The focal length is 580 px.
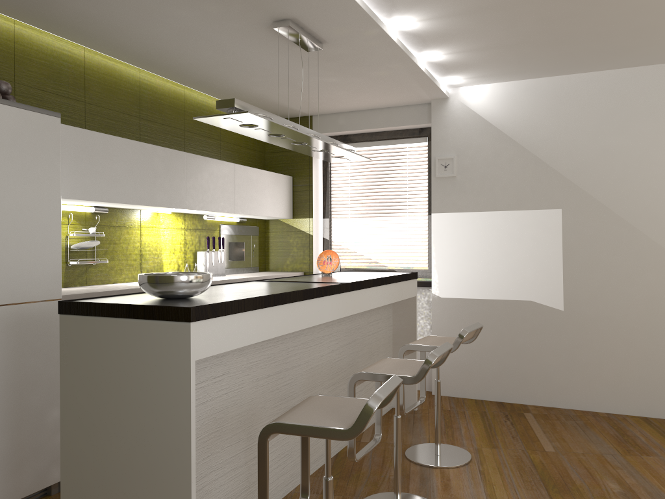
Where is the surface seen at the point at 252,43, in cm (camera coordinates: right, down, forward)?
(-52, -134, 373)

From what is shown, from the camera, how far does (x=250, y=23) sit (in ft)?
11.1

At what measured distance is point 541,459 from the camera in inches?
143

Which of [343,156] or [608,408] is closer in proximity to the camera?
[343,156]

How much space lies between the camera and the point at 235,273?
552cm

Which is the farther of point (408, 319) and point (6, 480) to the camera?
point (408, 319)

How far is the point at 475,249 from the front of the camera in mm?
5053

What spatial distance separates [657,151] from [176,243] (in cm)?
389

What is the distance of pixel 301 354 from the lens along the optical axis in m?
3.29

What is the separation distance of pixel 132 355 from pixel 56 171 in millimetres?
1473

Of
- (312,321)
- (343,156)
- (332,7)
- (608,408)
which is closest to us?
(312,321)

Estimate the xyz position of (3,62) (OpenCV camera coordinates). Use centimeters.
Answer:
(-192, -109, 336)

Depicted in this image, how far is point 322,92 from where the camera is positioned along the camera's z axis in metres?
4.94

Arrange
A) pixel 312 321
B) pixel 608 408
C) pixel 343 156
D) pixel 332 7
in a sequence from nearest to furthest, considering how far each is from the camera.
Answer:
pixel 312 321
pixel 332 7
pixel 343 156
pixel 608 408

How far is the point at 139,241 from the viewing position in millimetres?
4363

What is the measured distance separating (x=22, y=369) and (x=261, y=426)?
126 centimetres

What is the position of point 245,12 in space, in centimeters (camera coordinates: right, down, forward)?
(-49, -133, 323)

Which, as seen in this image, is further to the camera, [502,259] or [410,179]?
[410,179]

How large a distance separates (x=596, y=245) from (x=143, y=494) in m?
3.91

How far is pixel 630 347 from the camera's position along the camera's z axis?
456cm

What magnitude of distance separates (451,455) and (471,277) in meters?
1.82

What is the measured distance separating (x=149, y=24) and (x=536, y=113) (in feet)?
10.3

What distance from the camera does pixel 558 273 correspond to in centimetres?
478
